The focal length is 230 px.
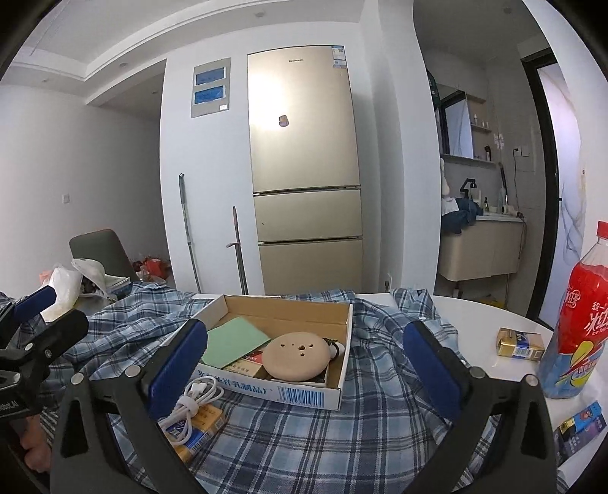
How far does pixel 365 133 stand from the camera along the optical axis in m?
1.50

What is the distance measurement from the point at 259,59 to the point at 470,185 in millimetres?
1607

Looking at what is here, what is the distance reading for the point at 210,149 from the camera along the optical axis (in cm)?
154.0

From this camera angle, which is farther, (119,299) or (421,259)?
(421,259)

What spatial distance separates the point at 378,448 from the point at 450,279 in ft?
4.67

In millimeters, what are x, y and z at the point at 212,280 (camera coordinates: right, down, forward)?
(-741, 219, 1809)

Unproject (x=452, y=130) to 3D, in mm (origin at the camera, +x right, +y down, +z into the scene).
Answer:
(1301, -1076, 1512)

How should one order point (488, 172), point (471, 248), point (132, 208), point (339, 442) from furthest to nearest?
point (132, 208)
point (488, 172)
point (471, 248)
point (339, 442)

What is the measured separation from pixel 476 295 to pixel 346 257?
1.54 metres

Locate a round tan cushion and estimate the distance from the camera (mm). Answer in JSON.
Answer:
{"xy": [296, 355], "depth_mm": 258}

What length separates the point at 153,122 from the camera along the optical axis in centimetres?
275.4

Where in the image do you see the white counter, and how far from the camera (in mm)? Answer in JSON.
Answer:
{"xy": [474, 315], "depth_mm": 353}

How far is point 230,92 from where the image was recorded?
55.52 inches

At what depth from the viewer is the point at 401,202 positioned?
4.006 ft

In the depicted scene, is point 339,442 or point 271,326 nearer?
point 339,442

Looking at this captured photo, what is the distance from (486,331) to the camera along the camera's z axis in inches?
11.65

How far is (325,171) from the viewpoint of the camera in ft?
3.50

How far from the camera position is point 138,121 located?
2417 mm

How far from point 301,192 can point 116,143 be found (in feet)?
9.54
